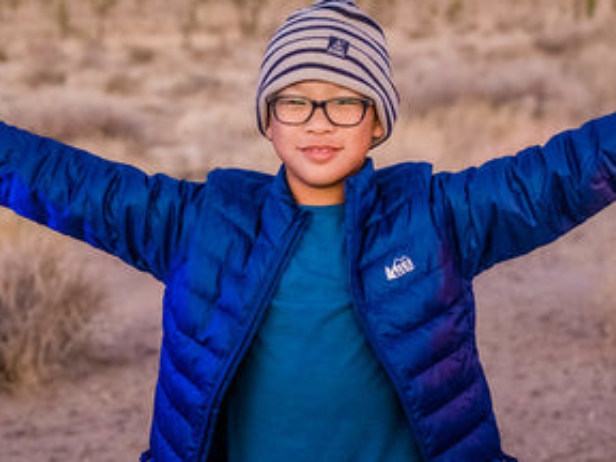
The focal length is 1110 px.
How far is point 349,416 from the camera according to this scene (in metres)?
2.12

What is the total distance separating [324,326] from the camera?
2.11 meters

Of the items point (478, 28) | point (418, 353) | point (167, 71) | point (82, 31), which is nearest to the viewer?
point (418, 353)

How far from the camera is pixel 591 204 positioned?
207cm

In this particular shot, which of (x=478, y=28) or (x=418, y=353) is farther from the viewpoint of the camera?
(x=478, y=28)

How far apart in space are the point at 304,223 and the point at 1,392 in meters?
4.61

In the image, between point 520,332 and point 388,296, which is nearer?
point 388,296

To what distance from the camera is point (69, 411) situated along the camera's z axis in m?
6.02

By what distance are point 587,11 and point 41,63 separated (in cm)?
1913

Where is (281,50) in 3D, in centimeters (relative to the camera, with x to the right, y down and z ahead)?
(-5, -36, 222)

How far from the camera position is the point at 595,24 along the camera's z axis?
25.4m

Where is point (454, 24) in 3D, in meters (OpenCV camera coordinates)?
(5.30, -7.46, 39.68)

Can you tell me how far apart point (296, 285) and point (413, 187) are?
12.1 inches

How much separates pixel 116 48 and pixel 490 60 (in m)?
16.2

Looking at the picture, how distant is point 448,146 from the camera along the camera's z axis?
457 inches

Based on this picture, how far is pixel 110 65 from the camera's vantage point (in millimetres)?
26892

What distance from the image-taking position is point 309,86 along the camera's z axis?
2.23 m

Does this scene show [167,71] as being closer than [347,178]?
No

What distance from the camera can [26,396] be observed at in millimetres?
6262

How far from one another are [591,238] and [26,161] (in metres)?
6.27

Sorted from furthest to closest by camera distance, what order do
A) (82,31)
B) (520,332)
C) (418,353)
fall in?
1. (82,31)
2. (520,332)
3. (418,353)

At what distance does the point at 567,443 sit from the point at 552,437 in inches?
4.1

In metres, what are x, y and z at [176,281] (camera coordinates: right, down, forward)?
(-0.26, 0.10, 2.24)
